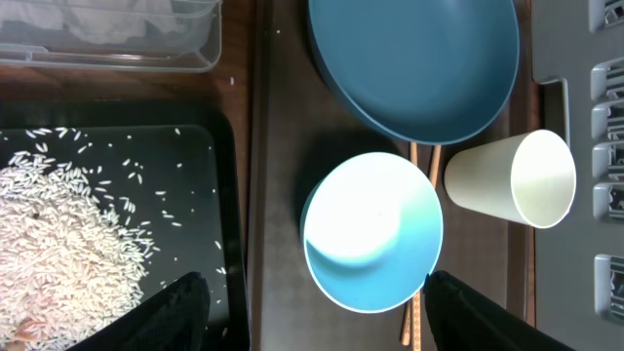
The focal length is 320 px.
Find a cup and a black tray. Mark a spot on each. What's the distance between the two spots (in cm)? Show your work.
Cup: at (510, 176), depth ≈ 23.4 cm
Black tray: at (198, 184), depth ≈ 23.7 cm
Gap across the image ≈ 23.3 cm
Depth gap = 23.7 - 23.4 = 0.3 cm
Total distance = sqrt(gap across the image^2 + depth gap^2) = sqrt(23.3^2 + 0.3^2) = 23.3 cm
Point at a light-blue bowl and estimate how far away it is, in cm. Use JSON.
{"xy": [371, 217], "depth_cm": 28.4}
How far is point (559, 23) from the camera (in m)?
0.34
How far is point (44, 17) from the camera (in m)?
0.18
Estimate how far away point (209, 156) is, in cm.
23.9
